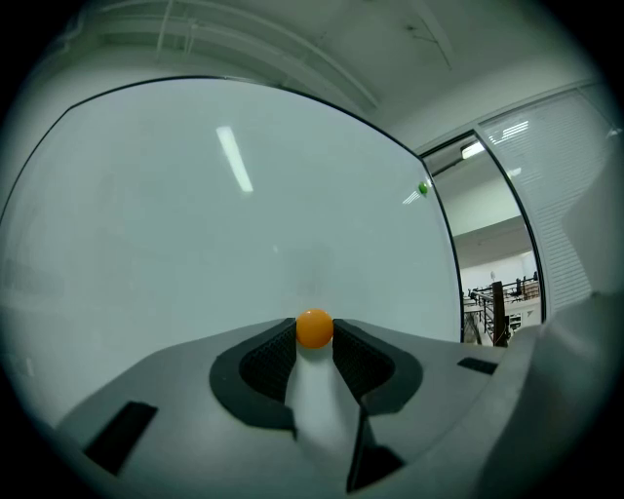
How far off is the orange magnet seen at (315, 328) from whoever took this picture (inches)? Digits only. 3.9
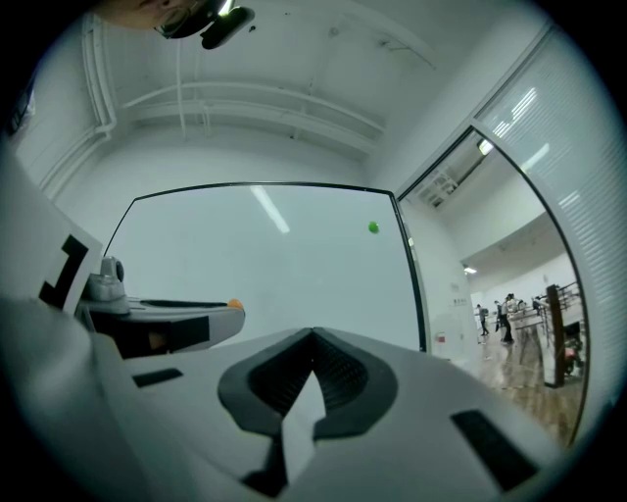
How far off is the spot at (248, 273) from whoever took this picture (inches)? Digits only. 12.5
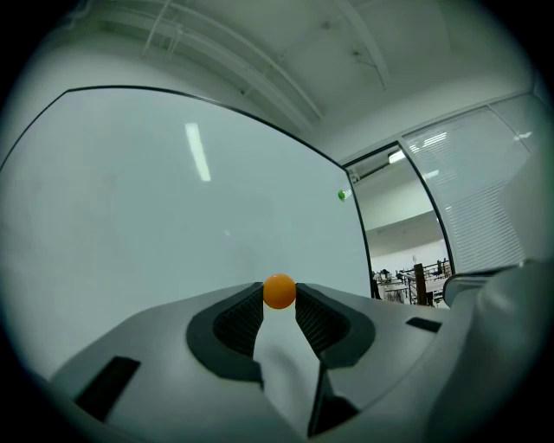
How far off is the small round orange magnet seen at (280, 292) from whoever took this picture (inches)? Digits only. 4.2
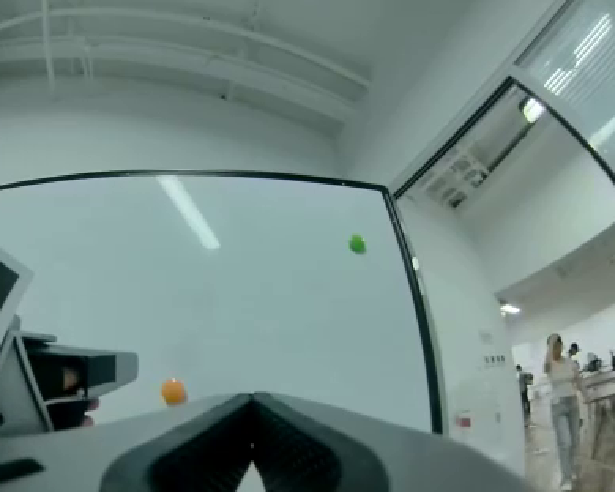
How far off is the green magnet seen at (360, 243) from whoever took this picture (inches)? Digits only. 16.4
